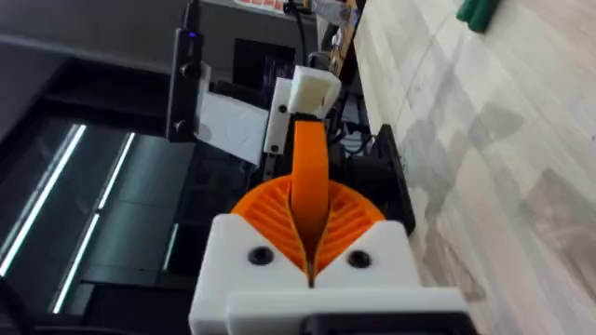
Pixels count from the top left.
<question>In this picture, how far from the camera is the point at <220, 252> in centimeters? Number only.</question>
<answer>13.6</answer>
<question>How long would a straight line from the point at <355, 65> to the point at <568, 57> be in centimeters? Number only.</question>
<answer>125.1</answer>
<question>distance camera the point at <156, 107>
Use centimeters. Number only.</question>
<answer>313.8</answer>
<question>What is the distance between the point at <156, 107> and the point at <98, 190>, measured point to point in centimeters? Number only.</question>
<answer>88.7</answer>
